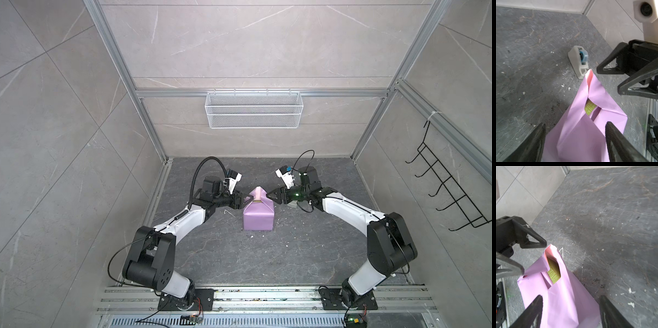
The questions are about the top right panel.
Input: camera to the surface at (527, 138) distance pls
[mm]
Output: 78 millimeters
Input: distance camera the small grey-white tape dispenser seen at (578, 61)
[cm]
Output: 33.2 centimeters
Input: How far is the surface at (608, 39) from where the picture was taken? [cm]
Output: 68.7 centimeters
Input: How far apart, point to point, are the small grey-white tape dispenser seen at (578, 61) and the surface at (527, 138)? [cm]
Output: 28.1 centimeters
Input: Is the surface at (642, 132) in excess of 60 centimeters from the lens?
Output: nope
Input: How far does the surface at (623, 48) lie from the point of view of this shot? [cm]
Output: 17.6 centimeters
